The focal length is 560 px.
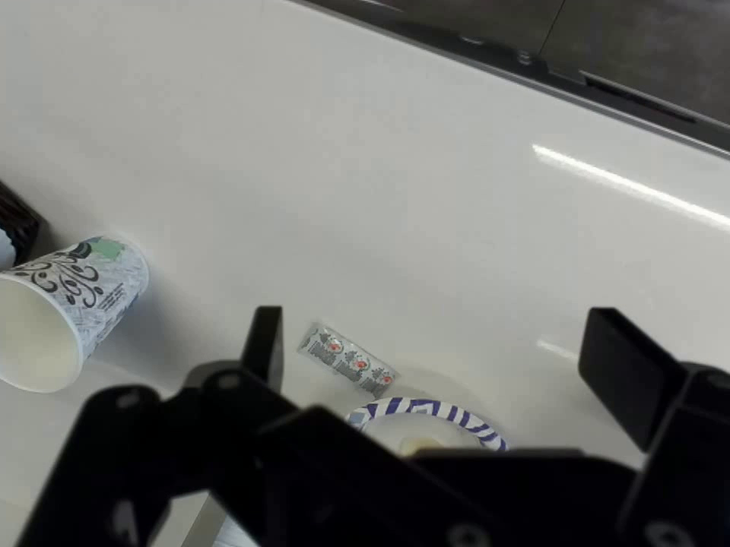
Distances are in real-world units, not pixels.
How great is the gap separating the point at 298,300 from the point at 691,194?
27.1cm

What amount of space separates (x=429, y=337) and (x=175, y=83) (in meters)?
0.26

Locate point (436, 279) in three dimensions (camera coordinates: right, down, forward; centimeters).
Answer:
(5.1, 0.4, 40.7)

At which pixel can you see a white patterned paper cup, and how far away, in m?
[90,284], 0.368 m

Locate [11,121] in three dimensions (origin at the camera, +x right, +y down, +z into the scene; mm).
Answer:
(-271, -117, 411)

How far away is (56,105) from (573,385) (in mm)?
435

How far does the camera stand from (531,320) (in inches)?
16.04

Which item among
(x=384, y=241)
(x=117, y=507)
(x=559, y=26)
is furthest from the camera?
(x=559, y=26)

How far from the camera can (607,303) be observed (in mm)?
392

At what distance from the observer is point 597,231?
374mm

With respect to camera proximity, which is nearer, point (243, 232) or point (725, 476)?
point (725, 476)

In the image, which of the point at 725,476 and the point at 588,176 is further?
the point at 588,176

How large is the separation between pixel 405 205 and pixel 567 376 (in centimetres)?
17.5

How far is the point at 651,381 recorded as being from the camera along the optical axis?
5.18 inches

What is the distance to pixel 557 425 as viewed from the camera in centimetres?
44.0

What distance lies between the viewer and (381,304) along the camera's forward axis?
0.42 metres

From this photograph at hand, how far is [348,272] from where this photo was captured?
41.6 centimetres

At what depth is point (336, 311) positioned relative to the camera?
43.2 centimetres
